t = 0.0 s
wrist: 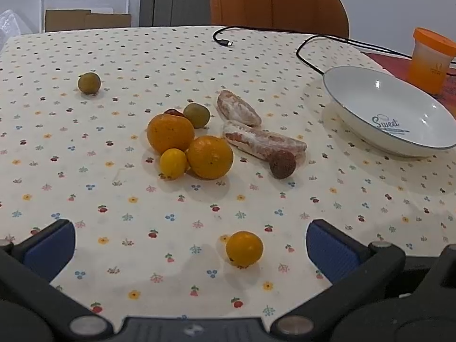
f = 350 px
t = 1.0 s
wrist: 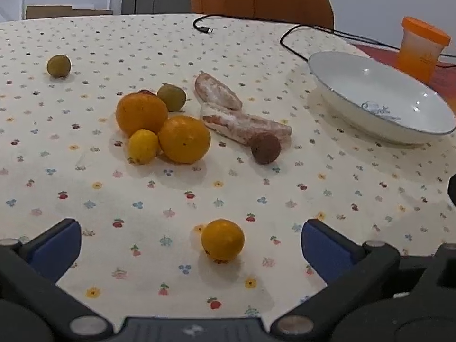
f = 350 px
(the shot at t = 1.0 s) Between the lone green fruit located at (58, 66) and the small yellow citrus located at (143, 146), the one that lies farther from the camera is the lone green fruit.
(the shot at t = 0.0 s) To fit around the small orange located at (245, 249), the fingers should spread 1.0 inches.
